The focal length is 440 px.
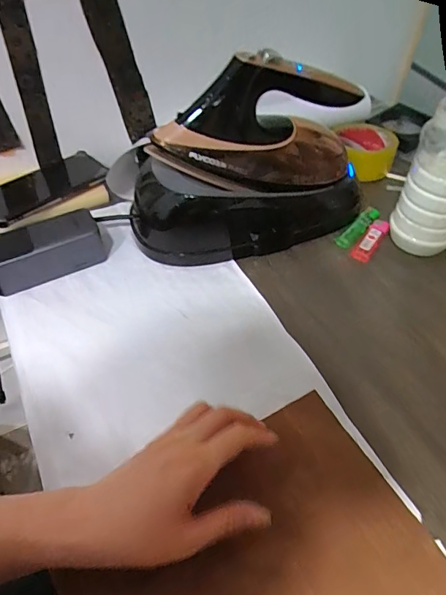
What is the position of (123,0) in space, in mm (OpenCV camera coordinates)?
(-119, -357, 525)

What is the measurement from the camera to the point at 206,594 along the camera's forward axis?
0.31 m

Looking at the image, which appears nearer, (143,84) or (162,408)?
(162,408)

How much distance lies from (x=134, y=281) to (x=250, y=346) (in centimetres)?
16.5

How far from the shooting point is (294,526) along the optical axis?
0.33 meters

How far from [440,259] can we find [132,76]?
474mm

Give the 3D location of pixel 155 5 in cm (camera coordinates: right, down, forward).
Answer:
(-9.1, -39.4, 59.0)

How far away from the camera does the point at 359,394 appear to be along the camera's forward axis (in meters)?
0.43

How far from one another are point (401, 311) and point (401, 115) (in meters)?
0.42

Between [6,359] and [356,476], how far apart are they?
2.271 ft

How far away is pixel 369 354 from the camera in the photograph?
1.488ft

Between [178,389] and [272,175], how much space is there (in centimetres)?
25.7

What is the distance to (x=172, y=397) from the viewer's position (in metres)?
0.41

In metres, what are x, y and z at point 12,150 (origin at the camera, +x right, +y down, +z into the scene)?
(-0.286, -0.200, 0.596)

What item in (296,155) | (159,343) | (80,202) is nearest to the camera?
(159,343)

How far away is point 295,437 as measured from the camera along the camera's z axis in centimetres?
38.3

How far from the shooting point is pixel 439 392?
1.390 feet

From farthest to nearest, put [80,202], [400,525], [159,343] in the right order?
[80,202] → [159,343] → [400,525]

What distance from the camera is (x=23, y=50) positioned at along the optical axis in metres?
0.48

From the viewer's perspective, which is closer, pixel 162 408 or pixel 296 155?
pixel 162 408

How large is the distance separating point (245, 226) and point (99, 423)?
10.54 inches

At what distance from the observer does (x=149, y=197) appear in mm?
523

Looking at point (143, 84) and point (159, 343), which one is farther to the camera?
point (143, 84)
